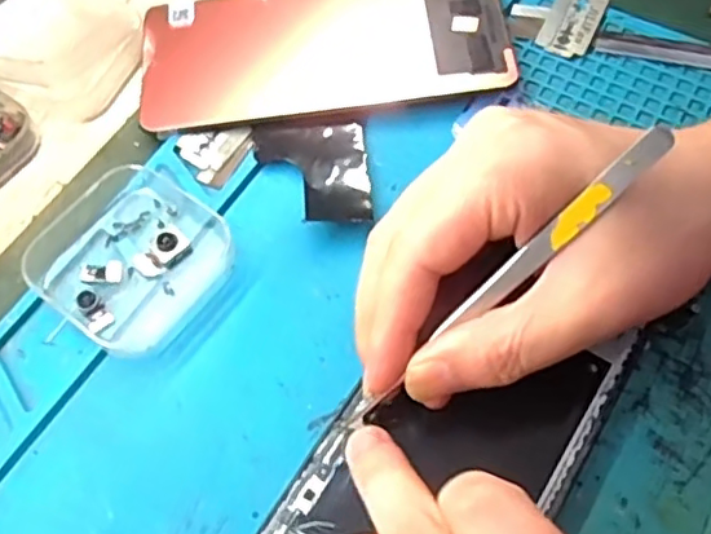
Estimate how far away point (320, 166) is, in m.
0.30
